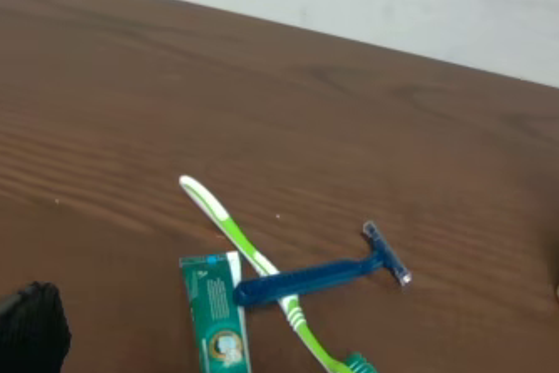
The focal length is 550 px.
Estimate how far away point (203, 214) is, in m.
0.34
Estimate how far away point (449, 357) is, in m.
0.29
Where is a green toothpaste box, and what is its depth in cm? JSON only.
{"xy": [211, 273], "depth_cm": 29.1}
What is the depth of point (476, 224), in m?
0.39
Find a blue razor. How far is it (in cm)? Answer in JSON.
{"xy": [263, 290], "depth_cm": 28.5}
